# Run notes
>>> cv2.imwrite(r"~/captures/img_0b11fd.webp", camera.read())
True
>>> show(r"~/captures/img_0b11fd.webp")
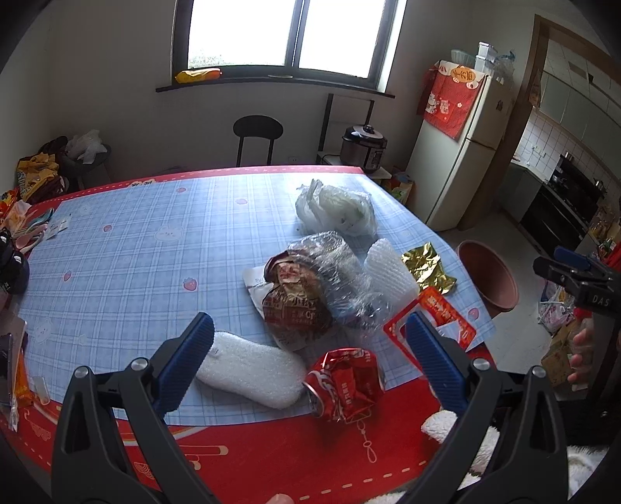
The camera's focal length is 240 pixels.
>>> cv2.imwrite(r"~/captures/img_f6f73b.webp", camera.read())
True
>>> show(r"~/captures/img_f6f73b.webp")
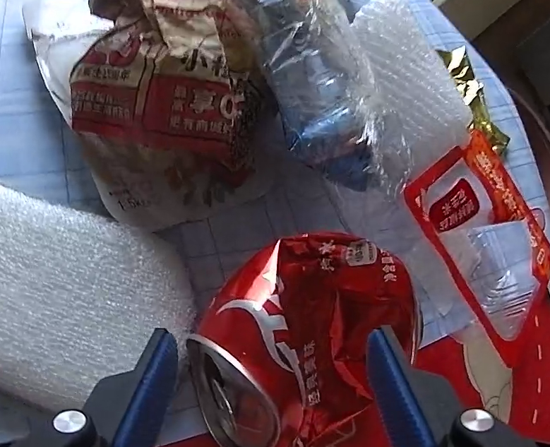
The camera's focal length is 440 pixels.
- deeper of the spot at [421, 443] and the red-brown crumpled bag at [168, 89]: The red-brown crumpled bag at [168, 89].
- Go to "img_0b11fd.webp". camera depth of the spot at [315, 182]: 45.6cm.
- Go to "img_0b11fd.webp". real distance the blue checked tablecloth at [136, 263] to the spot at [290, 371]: 35.4cm.
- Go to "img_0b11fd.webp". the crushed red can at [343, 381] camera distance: 26.7cm.
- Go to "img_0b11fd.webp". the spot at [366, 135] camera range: 127.3cm.
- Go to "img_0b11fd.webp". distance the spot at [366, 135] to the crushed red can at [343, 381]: 134.2cm.
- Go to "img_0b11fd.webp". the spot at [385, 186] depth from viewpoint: 174.3cm.
